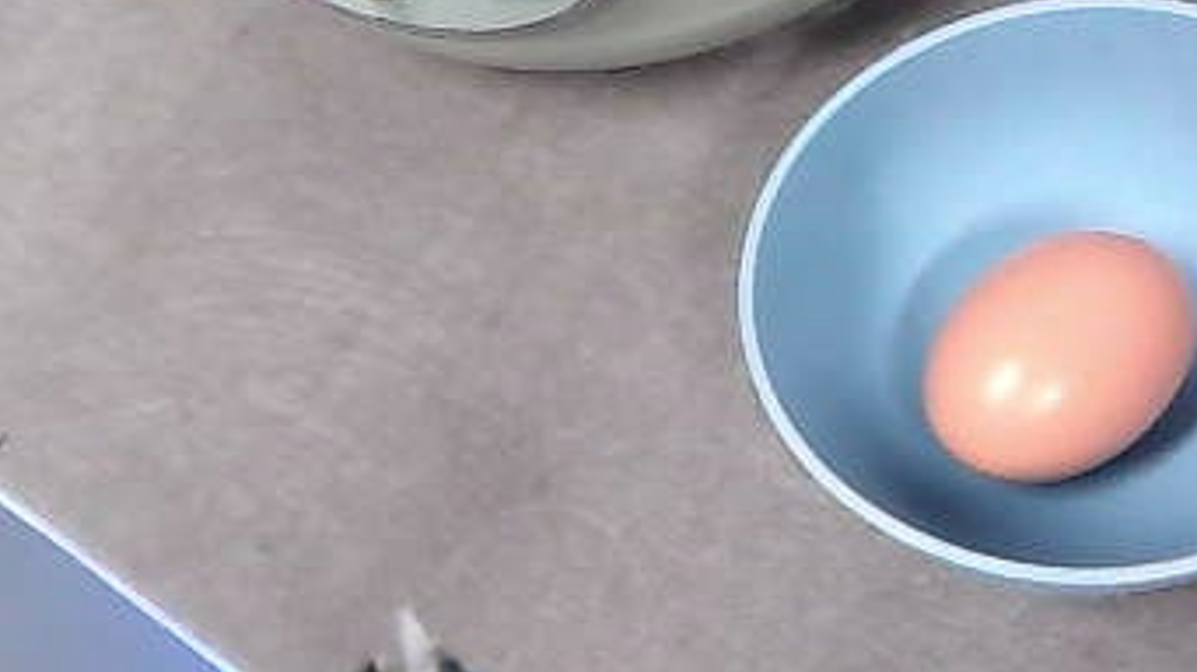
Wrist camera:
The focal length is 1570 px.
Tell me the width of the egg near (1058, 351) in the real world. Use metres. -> roughly 0.057 metres
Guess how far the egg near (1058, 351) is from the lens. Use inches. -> roughly 12.0 inches
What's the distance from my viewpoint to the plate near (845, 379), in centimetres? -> roughly 33.3 centimetres
